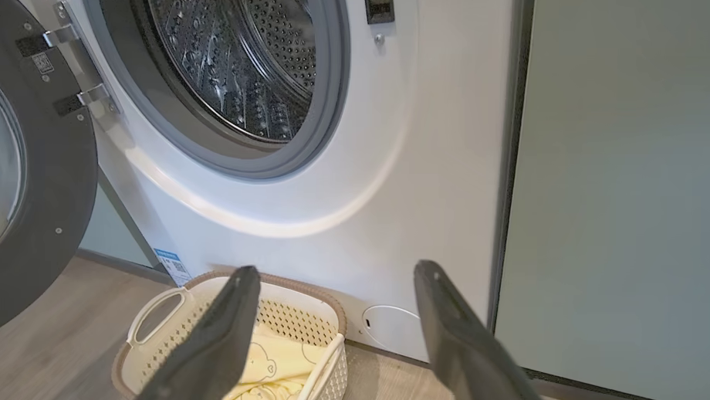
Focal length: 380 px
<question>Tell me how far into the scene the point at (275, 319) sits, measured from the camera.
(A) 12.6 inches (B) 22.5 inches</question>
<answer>B</answer>
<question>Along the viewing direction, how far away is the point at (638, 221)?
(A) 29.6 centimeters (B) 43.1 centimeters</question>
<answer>A</answer>
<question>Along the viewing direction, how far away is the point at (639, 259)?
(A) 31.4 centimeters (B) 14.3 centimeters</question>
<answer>A</answer>
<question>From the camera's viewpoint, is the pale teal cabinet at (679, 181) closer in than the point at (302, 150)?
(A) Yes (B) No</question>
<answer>A</answer>
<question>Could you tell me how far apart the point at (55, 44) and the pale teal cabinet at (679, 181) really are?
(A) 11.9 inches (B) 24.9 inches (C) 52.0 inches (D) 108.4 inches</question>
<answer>B</answer>
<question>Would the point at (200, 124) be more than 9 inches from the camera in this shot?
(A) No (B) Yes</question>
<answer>B</answer>
